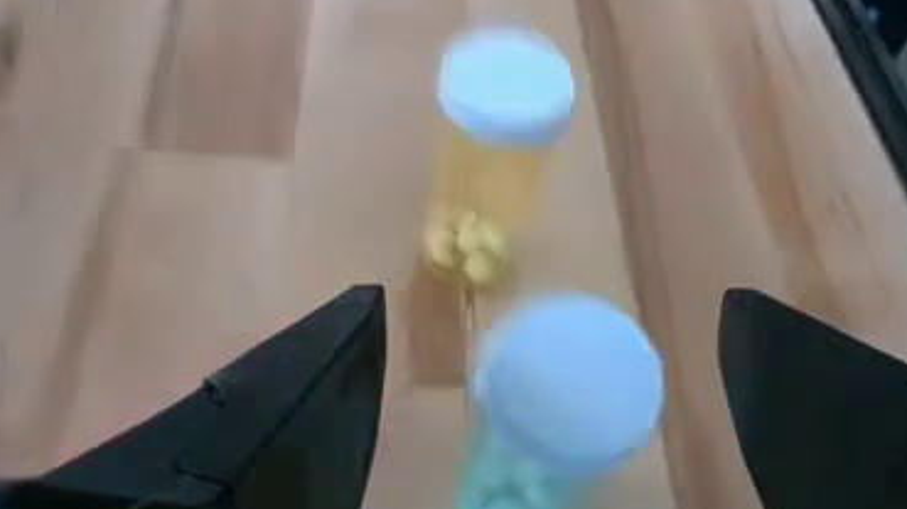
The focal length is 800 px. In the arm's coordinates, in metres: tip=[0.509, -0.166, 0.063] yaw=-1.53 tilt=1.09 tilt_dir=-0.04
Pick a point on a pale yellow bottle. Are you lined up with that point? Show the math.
Pale yellow bottle: pixel (505, 74)
Going straight down, the gripper lands at: (554, 365)
Error right in the picture ≈ -0.008 m
Error up in the picture ≈ 0.061 m
Picture right, in the arm's axes = (cos(yaw), sin(yaw)) = (cos(-1.53), sin(-1.53)) = (0.041, -0.999)
Picture up, in the arm's axes = (-sin(yaw), cos(yaw)) = (0.999, 0.041)
Move = error right × picture right + error up × picture up = -0.008 × (0.041, -0.999) + 0.061 × (0.999, 0.041) = (0.061, 0.010) m
Target = tip + move = (0.509, -0.166) + (0.061, 0.010) = (0.570, -0.156) m
Length of the move = √(0.061² + 0.010²) = 0.062 m
Lined up (within 0.02 m)? 0.062 ≥ 0.02, so no
